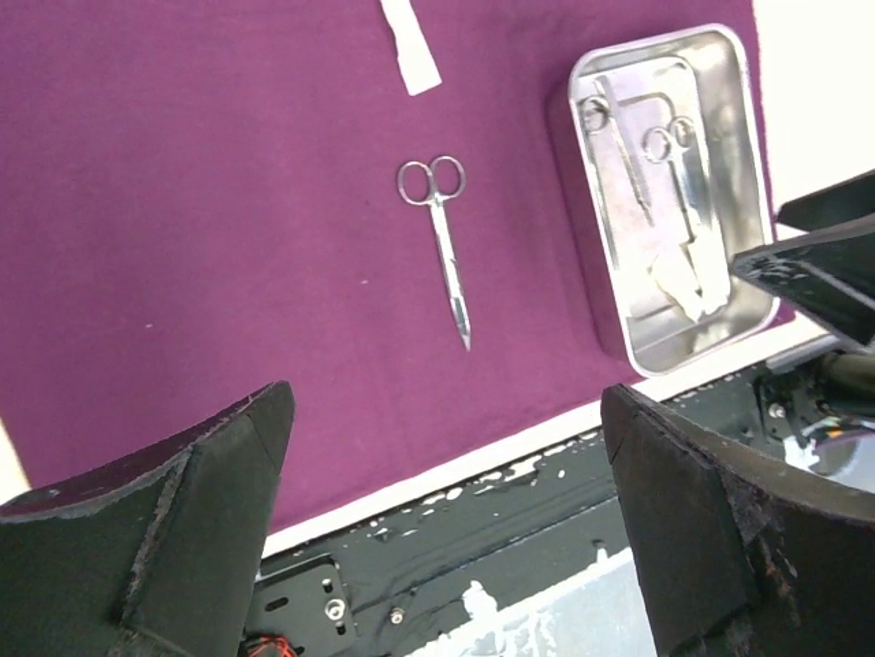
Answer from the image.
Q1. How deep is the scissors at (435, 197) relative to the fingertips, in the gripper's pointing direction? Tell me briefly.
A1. The scissors at (435, 197): 23.0 cm.

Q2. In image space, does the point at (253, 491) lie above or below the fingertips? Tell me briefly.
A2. In the photo, the point at (253, 491) is below the fingertips.

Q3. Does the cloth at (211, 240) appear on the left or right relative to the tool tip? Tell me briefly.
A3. Going by the photo, left.

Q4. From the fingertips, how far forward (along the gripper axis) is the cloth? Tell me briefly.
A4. Roughly 17.0 cm ahead of the tips.

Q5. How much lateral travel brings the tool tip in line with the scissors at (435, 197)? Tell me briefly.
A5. For the scissors at (435, 197): 1.0 cm left.

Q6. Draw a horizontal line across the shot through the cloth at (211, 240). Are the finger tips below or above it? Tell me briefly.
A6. In the shot, the finger tips are below the cloth at (211, 240).

